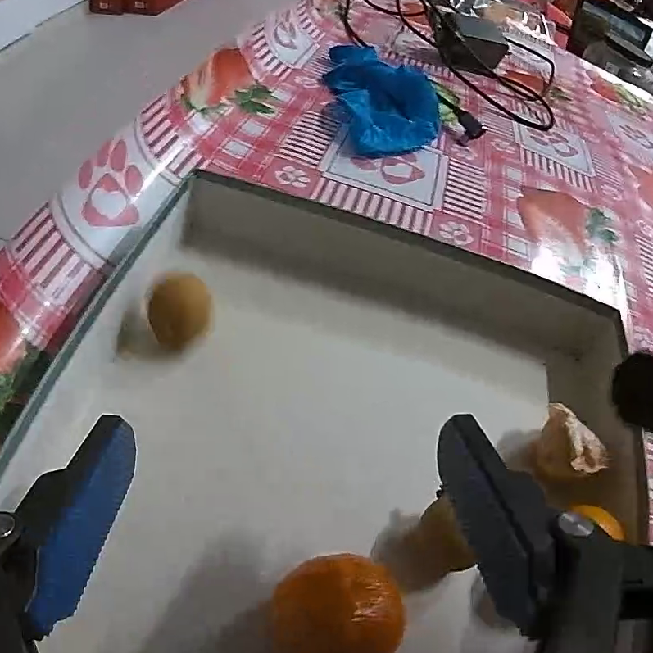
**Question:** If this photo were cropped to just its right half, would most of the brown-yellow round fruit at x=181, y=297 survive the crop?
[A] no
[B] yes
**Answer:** A

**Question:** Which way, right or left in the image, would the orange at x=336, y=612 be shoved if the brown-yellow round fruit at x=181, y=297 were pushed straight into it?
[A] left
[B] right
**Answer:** B

